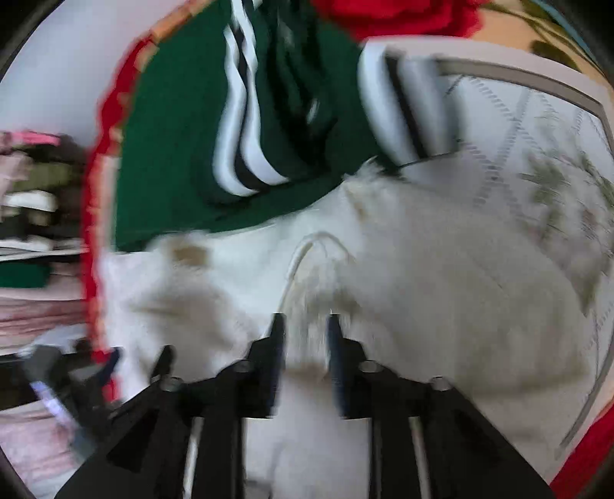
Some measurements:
Input: How far off is the point at (287, 421) from whoever took this picture?
1. 59 millimetres
2. 128 millimetres
Output: 2
Input: Kindly provide the distance between the point at (287, 421) and the point at (347, 294).
1. 154 millimetres
2. 93 millimetres
Output: 2
Input: Distance of the point at (359, 306) from the lens?
1. 68 millimetres
2. 135 millimetres
Output: 2
